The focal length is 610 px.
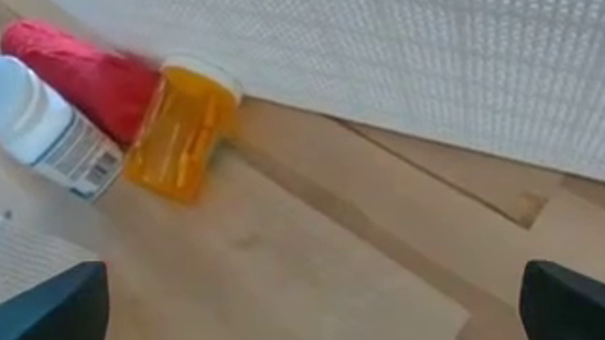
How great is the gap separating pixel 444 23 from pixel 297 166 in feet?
0.44

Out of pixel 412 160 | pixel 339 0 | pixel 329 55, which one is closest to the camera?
pixel 339 0

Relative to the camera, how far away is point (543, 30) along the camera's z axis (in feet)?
0.58

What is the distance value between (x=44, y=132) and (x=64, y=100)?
0.070 feet

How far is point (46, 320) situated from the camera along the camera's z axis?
0.261ft

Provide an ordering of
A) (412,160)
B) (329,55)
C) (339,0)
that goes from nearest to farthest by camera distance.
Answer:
1. (339,0)
2. (329,55)
3. (412,160)

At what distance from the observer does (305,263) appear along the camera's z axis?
290 millimetres

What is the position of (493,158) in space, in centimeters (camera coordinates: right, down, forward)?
(8.7, -0.5, 28.5)

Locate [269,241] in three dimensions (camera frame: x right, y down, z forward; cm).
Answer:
(-1.6, 3.5, 29.9)

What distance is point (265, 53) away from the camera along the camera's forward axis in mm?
269

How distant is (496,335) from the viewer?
0.25m

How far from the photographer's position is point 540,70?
0.20m

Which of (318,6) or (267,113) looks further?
(267,113)

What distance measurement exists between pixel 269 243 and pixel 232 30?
103mm

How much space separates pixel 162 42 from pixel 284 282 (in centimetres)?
13.4

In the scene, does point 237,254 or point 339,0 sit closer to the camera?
point 339,0

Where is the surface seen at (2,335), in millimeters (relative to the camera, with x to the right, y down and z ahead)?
(-37, 20, 73)

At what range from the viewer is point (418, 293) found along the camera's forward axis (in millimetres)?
269

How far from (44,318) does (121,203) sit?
263mm

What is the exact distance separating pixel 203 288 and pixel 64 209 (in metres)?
0.10

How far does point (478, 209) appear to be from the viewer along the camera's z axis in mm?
278

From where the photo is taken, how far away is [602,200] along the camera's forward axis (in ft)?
0.87

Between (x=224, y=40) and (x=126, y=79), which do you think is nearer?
(x=224, y=40)
